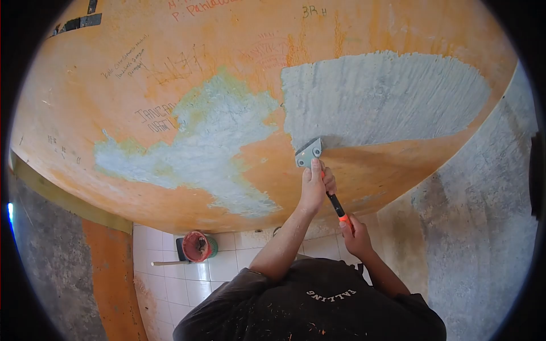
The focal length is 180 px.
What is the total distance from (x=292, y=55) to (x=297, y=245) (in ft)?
1.29

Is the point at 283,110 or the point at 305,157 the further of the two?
the point at 305,157

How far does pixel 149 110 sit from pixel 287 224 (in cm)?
38.6

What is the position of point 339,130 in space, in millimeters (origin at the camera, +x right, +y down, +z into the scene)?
(140, -101, 363)

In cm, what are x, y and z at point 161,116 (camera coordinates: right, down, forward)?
(-21.2, -11.0, 26.0)

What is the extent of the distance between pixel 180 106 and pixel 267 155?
0.24 metres

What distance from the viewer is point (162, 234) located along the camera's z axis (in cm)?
163.1

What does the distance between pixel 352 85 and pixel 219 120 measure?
244 millimetres

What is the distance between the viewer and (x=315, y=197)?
384mm

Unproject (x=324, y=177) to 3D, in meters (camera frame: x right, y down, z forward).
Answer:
(0.113, 0.003, 0.401)

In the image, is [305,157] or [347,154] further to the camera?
[347,154]

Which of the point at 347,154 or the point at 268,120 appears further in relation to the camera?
the point at 347,154

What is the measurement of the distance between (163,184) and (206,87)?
43.1 cm

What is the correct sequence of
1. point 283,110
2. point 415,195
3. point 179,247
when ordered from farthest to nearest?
point 179,247 > point 415,195 > point 283,110

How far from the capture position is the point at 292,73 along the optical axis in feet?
0.74

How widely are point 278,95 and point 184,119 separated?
0.17 m

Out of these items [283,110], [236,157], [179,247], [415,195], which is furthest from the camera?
[179,247]

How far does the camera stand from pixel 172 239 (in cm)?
156.2

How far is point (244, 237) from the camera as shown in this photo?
1522 millimetres

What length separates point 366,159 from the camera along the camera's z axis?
506mm

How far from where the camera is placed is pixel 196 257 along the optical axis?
1.36 m

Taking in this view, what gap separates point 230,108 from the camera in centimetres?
27.6

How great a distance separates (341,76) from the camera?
9.11 inches
